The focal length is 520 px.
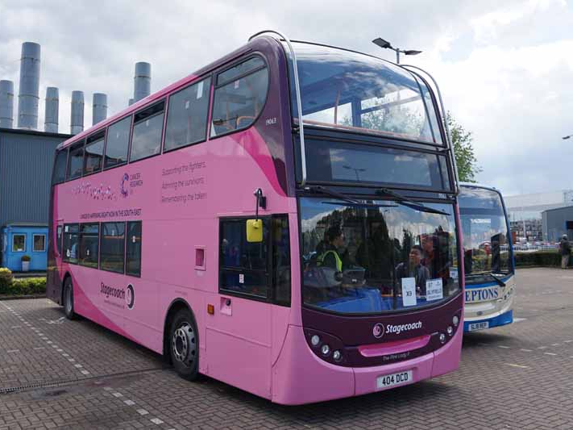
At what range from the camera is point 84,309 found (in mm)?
11447

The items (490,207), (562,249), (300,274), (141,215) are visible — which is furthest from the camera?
(562,249)

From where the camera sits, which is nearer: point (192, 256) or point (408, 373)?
point (408, 373)

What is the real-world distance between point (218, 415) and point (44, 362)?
399 centimetres

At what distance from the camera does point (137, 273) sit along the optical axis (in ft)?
28.8

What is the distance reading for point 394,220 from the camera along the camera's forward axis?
5.93 m

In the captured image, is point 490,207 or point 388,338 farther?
point 490,207

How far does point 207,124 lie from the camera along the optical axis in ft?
22.7

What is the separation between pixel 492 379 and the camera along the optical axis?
7258 millimetres

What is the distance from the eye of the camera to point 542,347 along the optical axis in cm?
949

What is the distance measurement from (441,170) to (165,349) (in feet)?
15.5

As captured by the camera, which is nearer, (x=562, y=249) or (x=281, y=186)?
(x=281, y=186)

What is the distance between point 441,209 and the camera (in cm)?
649

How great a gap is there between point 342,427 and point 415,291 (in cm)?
176

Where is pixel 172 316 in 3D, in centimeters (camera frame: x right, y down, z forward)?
(-171, 152, 774)

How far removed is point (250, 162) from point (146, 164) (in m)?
3.26

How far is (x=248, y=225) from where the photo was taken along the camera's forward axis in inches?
217

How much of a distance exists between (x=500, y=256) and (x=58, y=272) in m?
10.5

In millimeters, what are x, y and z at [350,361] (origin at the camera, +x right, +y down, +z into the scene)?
(670, 1534, 5430)

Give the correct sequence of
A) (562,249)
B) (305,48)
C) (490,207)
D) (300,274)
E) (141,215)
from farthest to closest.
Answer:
(562,249) > (490,207) > (141,215) > (305,48) > (300,274)

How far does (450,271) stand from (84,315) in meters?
8.33

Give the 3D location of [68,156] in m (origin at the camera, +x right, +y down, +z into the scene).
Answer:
(-5.43, -1.47, 12.92)

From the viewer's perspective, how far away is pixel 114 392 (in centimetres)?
663
